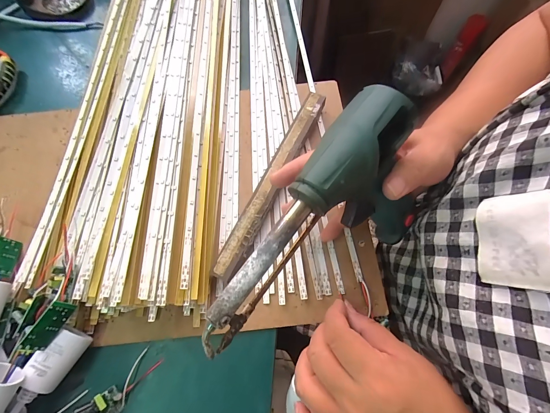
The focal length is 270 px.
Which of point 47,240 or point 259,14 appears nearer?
point 47,240

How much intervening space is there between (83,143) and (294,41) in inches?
10.89

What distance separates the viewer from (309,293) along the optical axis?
0.246 meters

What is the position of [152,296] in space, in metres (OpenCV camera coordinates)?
(-0.099, 0.073, 0.214)

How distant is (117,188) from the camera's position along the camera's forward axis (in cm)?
24.7

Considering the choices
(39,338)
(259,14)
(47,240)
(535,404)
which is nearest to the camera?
(535,404)

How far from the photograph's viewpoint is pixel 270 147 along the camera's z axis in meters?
0.297

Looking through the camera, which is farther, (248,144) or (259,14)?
(259,14)

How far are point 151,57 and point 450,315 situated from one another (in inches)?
14.45

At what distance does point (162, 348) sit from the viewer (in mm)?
237

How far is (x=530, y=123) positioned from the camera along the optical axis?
0.572 feet

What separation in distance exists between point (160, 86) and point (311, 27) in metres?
0.937

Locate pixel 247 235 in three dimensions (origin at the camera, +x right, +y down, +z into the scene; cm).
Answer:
(-2.6, 2.7, 24.8)

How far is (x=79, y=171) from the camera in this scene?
0.864ft

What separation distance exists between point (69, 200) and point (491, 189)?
0.353 m

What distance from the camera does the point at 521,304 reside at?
15.5cm

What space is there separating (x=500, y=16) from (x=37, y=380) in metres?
1.193

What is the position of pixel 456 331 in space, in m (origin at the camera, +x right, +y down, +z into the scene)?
(0.118, 0.081, 0.173)

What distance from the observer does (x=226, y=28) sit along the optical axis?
0.338 meters

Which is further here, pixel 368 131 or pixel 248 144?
pixel 248 144

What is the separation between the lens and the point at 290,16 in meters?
0.358

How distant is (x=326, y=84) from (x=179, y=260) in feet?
0.860

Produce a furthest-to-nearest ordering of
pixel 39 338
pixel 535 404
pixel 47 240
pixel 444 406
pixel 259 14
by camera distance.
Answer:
pixel 259 14 > pixel 47 240 > pixel 39 338 > pixel 444 406 > pixel 535 404
